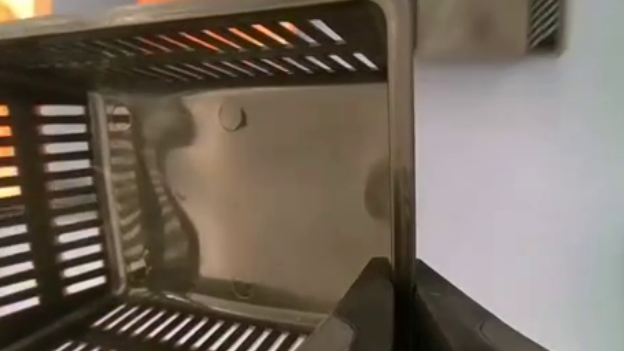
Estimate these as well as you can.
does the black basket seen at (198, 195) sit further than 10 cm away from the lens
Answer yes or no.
Yes
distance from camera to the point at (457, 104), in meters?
Somewhere near 0.353 m.
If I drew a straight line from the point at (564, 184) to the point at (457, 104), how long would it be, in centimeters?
Straight line: 10.6 cm.
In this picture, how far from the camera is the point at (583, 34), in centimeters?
Estimated at 32.6 cm.
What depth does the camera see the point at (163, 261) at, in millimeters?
The point at (163, 261) sits about 207 mm away.
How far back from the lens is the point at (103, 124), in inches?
Looks like 8.4 in.
